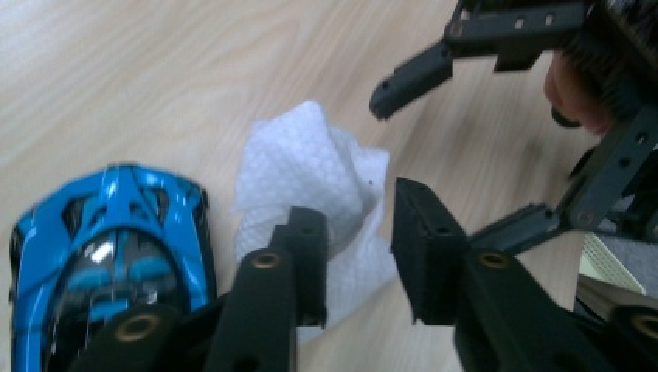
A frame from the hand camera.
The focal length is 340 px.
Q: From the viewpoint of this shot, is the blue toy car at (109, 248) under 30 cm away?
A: Yes
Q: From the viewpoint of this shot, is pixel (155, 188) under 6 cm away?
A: No
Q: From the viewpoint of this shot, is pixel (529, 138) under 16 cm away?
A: No
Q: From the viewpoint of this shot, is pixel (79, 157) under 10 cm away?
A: No
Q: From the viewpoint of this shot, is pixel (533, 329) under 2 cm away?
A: No
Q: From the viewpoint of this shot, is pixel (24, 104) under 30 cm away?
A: Yes
